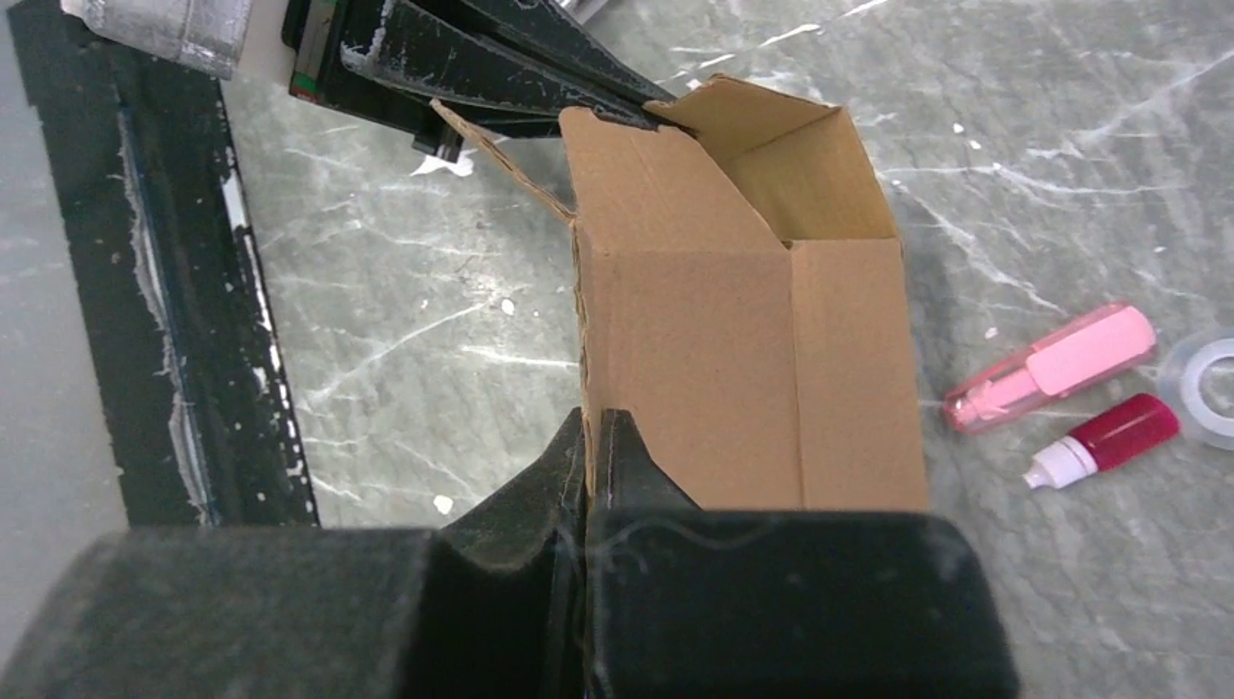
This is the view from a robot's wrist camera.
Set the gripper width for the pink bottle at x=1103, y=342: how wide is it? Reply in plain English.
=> To fit around the pink bottle at x=1103, y=342, the fingers should spread 24 millimetres.
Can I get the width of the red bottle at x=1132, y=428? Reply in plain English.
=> The red bottle at x=1132, y=428 is roughly 20 millimetres across.
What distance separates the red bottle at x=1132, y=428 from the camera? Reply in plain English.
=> The red bottle at x=1132, y=428 lies at roughly 251 millimetres from the camera.
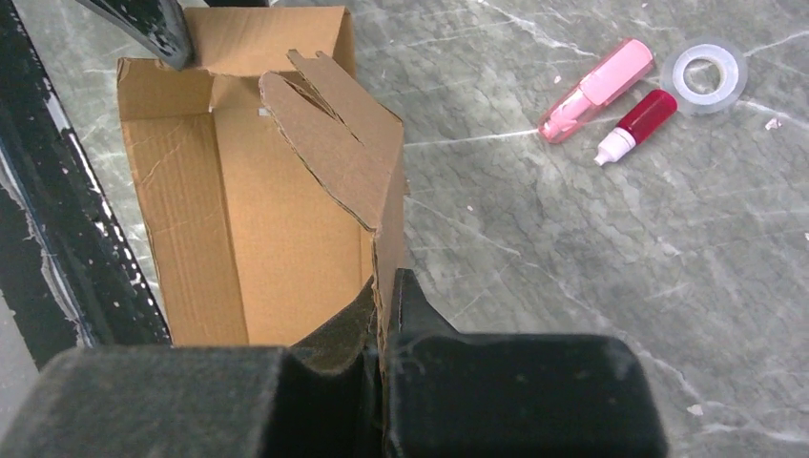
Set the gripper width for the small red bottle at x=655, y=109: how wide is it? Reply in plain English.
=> To fit around the small red bottle at x=655, y=109, the fingers should spread 20 millimetres.
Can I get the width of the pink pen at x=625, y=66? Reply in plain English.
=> The pink pen at x=625, y=66 is roughly 23 millimetres across.
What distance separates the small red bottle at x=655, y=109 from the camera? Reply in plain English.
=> The small red bottle at x=655, y=109 lies at roughly 263 millimetres from the camera.
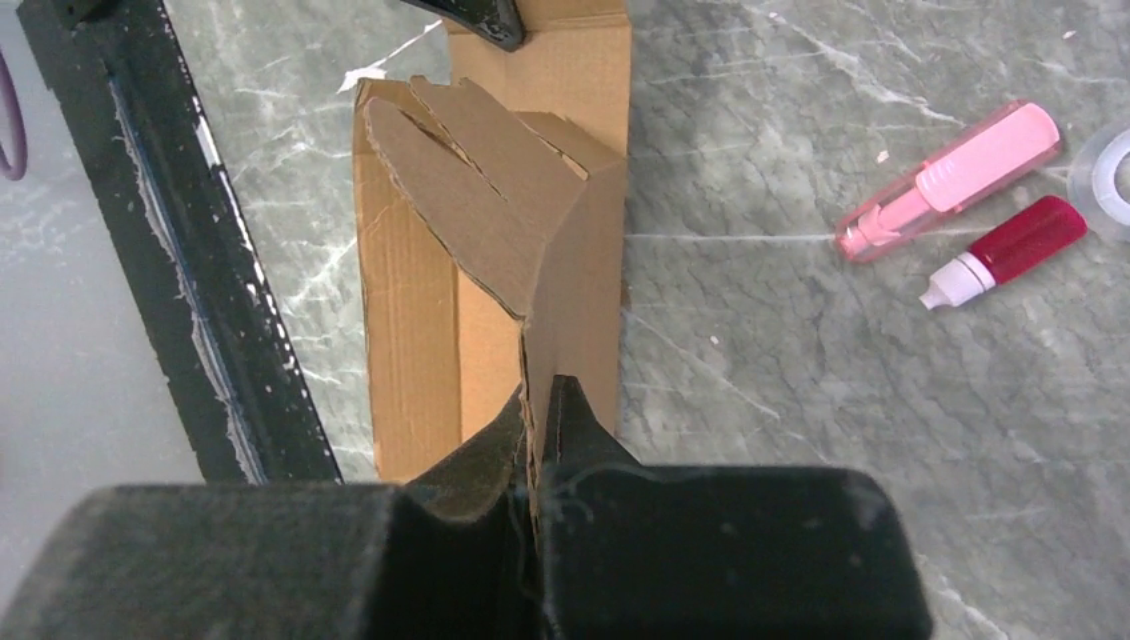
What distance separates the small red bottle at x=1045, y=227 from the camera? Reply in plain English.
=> The small red bottle at x=1045, y=227 lies at roughly 217 millimetres from the camera.
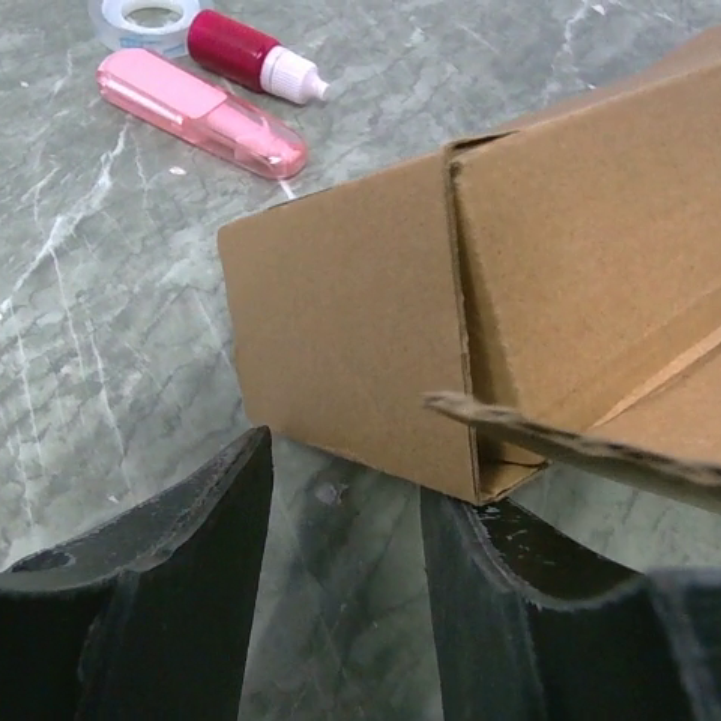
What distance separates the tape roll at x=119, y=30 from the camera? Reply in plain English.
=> The tape roll at x=119, y=30 lies at roughly 264 millimetres from the camera.
